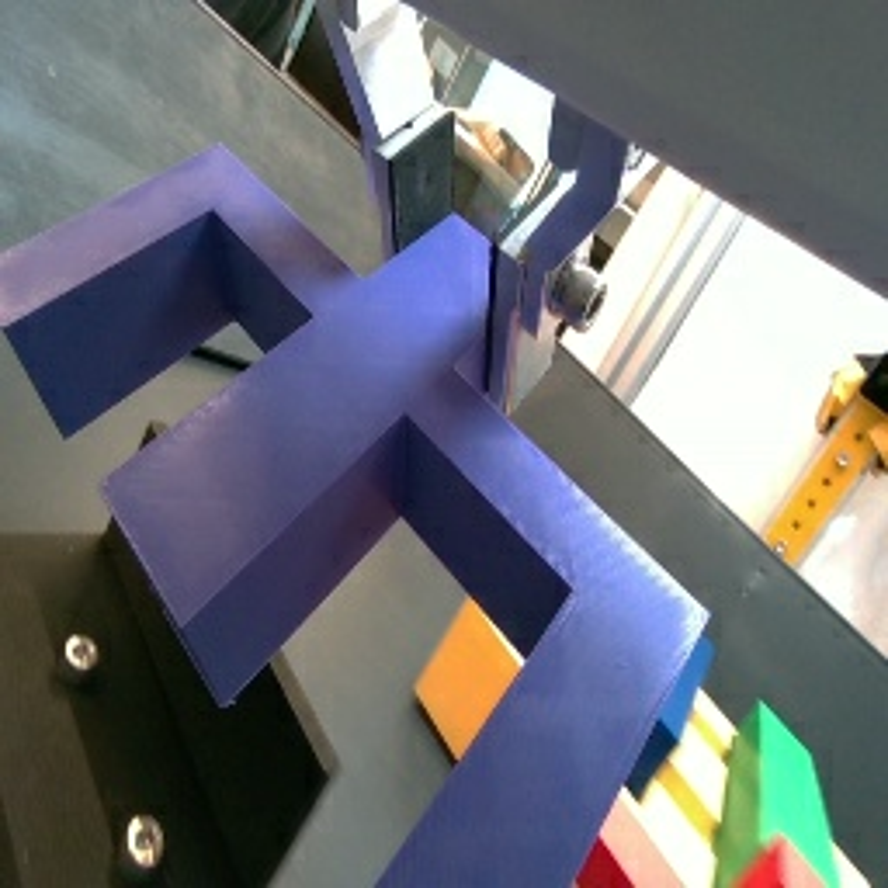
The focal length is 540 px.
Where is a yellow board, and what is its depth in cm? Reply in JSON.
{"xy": [473, 664], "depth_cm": 25.8}
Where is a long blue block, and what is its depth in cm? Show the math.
Location: (248, 515)
Opposite edges: (177, 632), (518, 433)
Size in the image = √((518 − 177)² + (632 − 433)²) = 395 px
True size ≈ 6.9 cm
Distance from the camera = focal length × true size ÷ size in the image = 540 × 6.9 ÷ 395 = 9.4 cm
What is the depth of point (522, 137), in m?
3.15
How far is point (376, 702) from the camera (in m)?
0.26
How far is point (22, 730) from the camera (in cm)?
14.6
